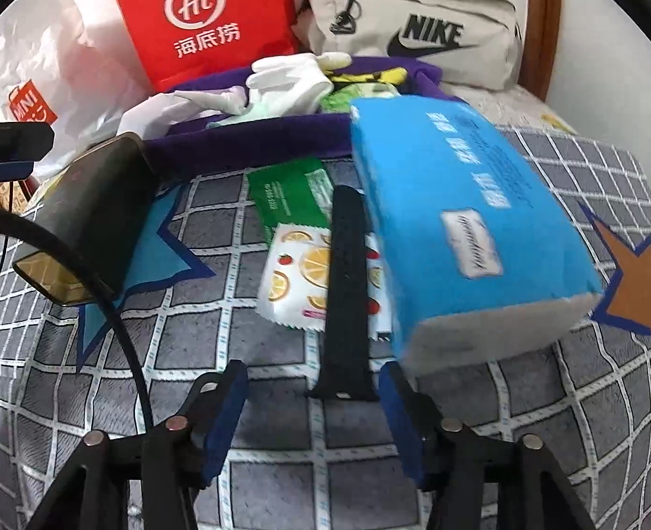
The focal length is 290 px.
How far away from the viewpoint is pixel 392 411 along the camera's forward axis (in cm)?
9.1

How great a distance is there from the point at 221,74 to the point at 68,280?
32.0cm

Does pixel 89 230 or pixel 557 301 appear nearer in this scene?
pixel 557 301

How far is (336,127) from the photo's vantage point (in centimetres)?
19.1

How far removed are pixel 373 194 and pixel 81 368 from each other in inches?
7.69

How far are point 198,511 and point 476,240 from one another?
0.514ft

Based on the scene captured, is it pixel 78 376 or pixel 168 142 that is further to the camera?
pixel 168 142

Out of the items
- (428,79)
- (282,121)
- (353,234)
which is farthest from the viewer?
(428,79)

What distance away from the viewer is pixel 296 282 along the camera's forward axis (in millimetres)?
140

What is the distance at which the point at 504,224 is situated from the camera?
0.089m

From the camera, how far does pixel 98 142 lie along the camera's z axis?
1.070ft

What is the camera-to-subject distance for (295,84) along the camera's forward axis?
0.230 m

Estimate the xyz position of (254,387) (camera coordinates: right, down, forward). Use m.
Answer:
(-0.031, 0.053, 0.118)

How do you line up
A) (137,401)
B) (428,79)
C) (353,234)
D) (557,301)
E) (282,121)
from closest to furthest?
(557,301) → (137,401) → (353,234) → (282,121) → (428,79)

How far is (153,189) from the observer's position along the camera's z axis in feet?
0.678

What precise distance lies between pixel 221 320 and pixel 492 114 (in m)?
0.357

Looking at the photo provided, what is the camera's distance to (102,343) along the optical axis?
136 millimetres

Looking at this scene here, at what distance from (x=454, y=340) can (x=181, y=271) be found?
15.2cm

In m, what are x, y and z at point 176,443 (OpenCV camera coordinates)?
(-0.040, 0.046, 0.059)

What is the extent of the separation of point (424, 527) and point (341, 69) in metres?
0.422

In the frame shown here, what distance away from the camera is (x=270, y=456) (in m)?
0.101

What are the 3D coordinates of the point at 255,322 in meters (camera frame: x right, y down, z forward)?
(-0.034, 0.028, 0.138)

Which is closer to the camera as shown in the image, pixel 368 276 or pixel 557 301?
pixel 557 301
